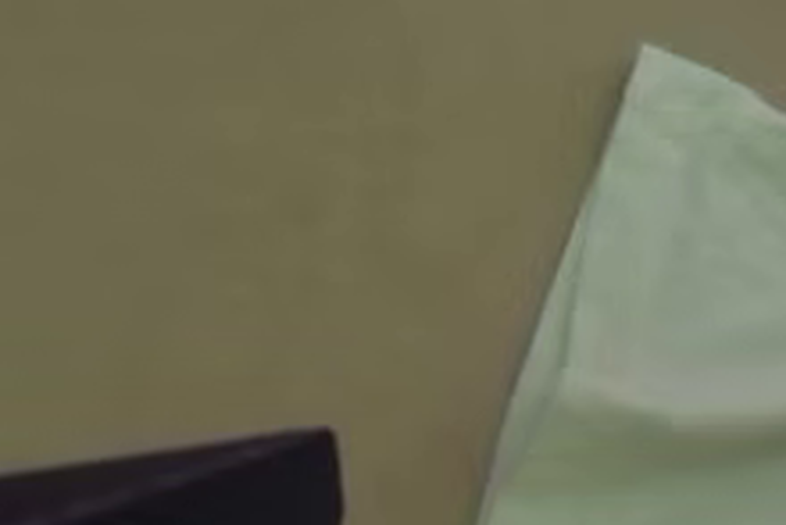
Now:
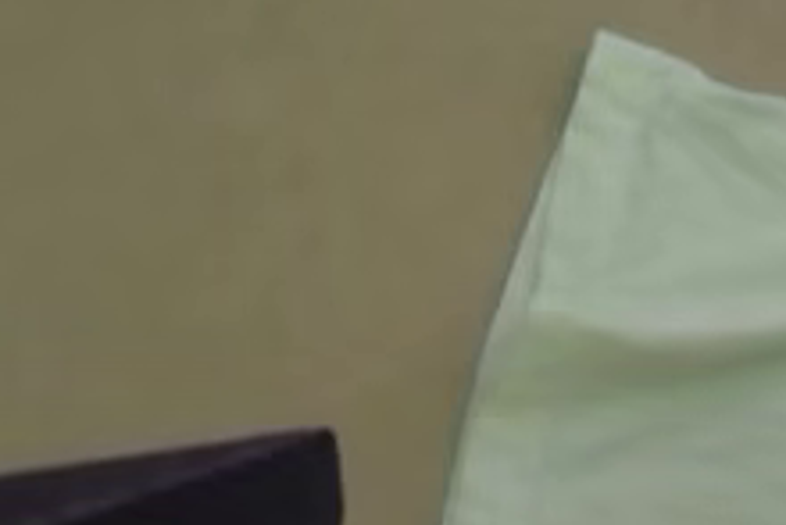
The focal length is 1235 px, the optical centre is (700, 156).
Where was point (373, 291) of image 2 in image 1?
[381, 351]
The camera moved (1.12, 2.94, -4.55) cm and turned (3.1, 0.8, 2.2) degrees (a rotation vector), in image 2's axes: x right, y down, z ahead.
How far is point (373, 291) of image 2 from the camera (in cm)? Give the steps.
In image 1: (381, 351)
Lens distortion: too large to triangulate
Depth by eye ≈ 33.9 cm
